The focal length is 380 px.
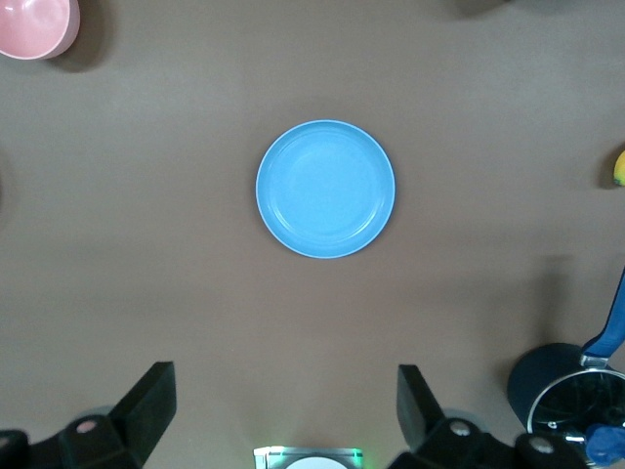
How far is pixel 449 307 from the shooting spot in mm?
604

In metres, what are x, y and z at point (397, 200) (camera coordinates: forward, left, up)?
(0.567, -0.124, 0.053)

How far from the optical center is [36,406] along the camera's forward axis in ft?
2.214

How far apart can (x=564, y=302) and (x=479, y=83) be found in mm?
368

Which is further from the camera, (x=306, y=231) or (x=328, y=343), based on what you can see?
(x=328, y=343)

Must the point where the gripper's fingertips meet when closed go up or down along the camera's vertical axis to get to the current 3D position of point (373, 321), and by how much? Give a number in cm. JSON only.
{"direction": "down", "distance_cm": 8.0}

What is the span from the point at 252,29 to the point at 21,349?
652 mm

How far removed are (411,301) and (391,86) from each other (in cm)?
32.7

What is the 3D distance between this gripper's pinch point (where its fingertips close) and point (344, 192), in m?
0.418

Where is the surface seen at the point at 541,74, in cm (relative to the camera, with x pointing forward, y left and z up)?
(51.9, -31.4, 22.4)

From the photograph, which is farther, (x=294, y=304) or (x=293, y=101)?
(x=294, y=304)

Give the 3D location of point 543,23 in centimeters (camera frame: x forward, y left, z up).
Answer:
(50.4, -30.8, 28.6)

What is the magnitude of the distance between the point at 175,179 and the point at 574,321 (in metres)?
0.670

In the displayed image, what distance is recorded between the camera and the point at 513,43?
51.1cm

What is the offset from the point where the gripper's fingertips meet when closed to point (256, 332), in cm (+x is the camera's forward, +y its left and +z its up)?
(46.3, 8.6, -10.1)

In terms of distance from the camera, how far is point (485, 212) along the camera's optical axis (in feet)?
1.859

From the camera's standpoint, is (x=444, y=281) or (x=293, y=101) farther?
(x=444, y=281)

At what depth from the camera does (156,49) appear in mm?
528

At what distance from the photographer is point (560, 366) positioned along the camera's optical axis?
55.7 cm

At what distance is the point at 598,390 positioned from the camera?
0.568 metres

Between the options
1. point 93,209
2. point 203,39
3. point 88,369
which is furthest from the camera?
point 88,369

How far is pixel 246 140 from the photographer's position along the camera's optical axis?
21.82 inches

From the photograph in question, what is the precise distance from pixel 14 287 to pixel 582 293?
924 mm

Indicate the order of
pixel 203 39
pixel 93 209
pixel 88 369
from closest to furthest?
pixel 203 39 < pixel 93 209 < pixel 88 369

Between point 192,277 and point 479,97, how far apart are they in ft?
1.663

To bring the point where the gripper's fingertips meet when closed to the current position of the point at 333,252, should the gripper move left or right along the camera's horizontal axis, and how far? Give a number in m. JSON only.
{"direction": "right", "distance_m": 0.039}

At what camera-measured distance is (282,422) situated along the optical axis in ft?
2.189
